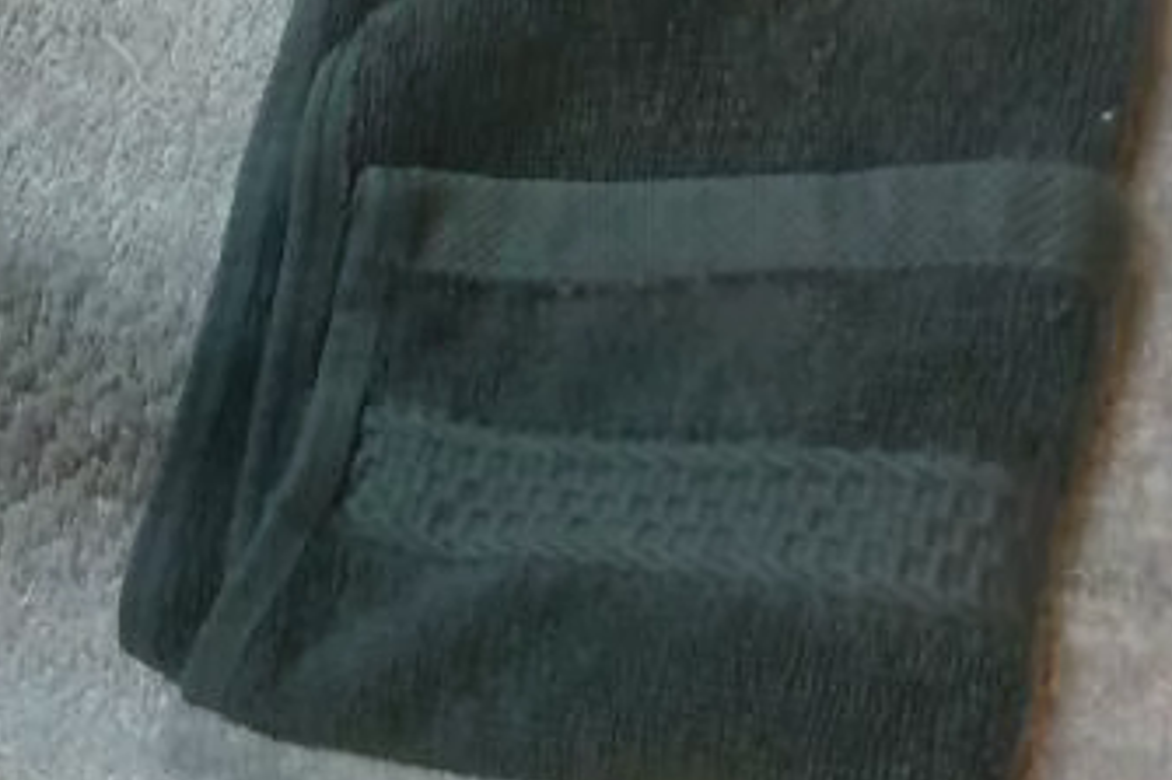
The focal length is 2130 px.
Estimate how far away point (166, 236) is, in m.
0.347
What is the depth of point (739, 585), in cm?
28.8
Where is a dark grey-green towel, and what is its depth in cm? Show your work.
Position in the image: (638, 396)
Edge pixels: (248, 155), (1110, 323)
Apparent size = √((1110 - 248)² + (323 - 155)²) = 878 px
Actual size ≈ 12.8 cm
Depth = focal length × actual size / apparent size = 2130 × 12.8 / 878 = 31.1 cm
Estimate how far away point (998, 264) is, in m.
0.287
